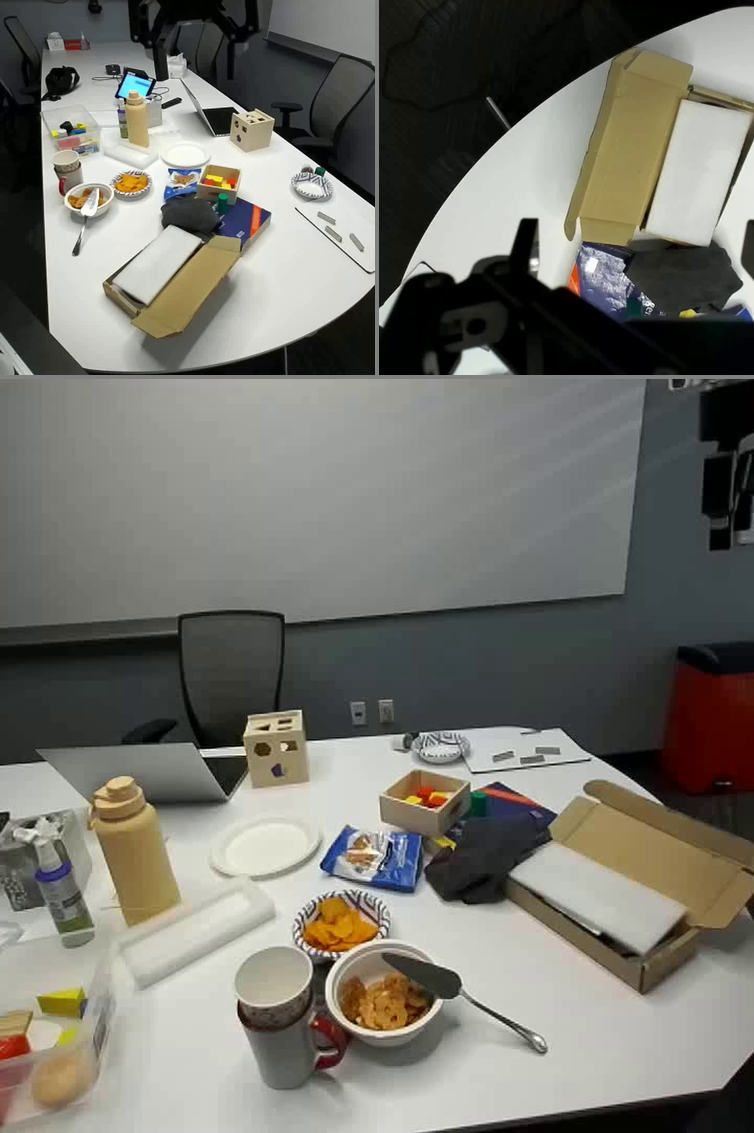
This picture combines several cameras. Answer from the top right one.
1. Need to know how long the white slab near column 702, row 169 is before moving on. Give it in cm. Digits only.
23.1
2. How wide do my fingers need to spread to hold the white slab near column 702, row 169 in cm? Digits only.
11.2
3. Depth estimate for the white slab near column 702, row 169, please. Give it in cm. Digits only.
62.2
